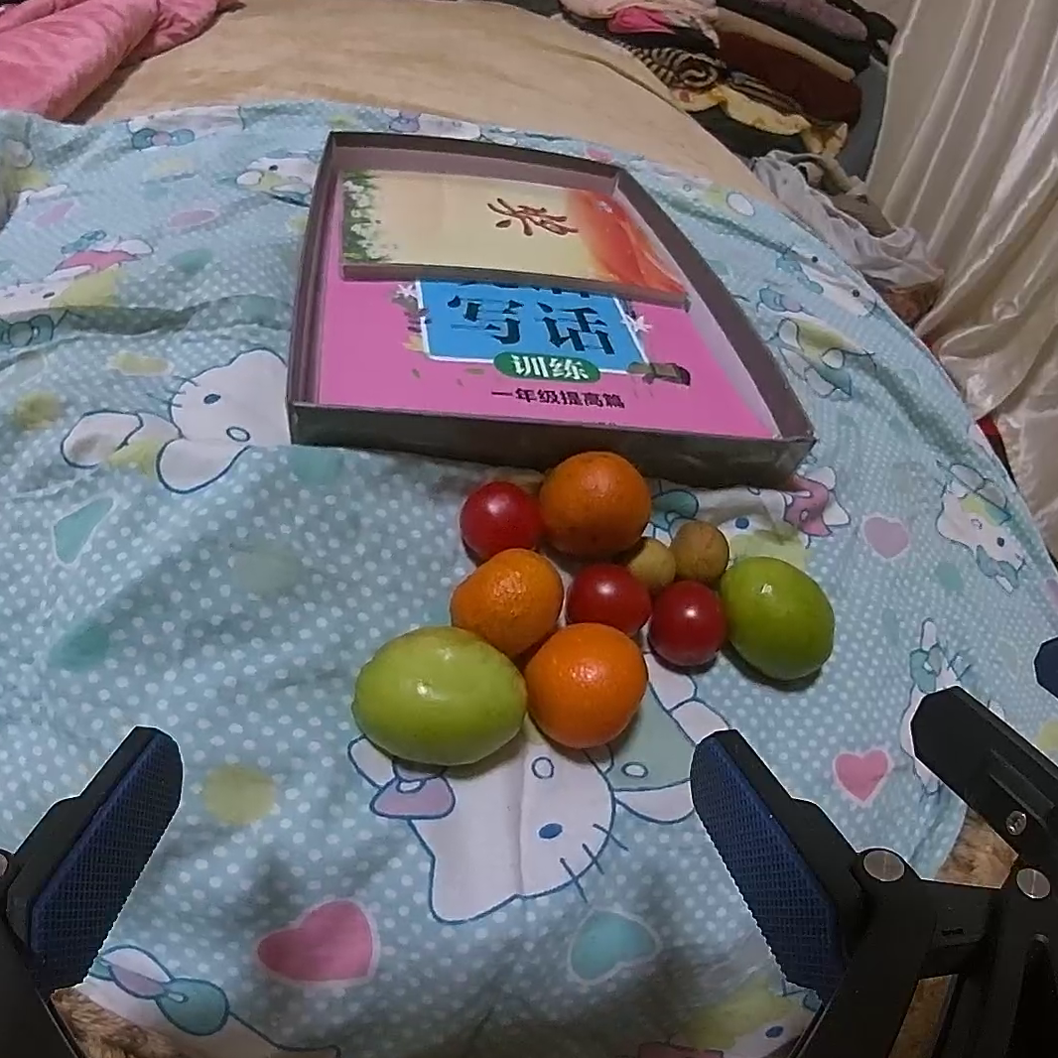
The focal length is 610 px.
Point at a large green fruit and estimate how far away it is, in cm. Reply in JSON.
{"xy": [441, 696], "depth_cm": 16.5}
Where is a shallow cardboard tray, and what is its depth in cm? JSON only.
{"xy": [535, 451], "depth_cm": 22.0}
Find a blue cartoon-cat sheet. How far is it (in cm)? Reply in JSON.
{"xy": [78, 515], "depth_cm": 19.4}
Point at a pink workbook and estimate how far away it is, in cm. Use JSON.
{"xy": [555, 376], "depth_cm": 27.0}
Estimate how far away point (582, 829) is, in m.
0.173
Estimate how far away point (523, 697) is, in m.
0.173
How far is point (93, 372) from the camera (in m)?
0.233
